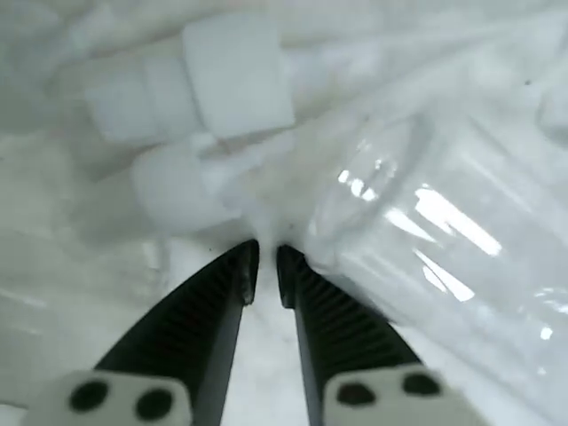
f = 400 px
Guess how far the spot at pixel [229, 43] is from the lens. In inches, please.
4 inches.
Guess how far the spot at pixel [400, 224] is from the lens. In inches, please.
5 inches.
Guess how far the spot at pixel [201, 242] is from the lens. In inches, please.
5 inches.
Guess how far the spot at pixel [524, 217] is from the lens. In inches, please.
5 inches.
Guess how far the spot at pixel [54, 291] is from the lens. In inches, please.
5 inches.
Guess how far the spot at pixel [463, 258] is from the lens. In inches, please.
5 inches.
